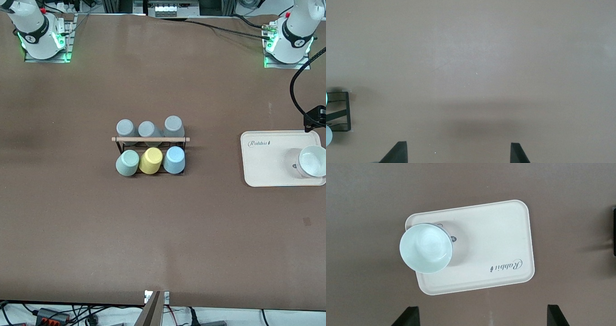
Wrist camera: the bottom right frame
* **required vertical TCP shift to the cream tray seen at (x=496, y=232), wrist frame (centimetres; count up as positive):** 1.8
* **forward reach from fingertips to the white bowl seen at (x=427, y=250) (centimetres):** 36.7
* **the cream tray seen at (x=496, y=232) z distance from camera (centimetres):** 54.7
* **the white bowl seen at (x=427, y=250) side relative to gripper (left/right):** left
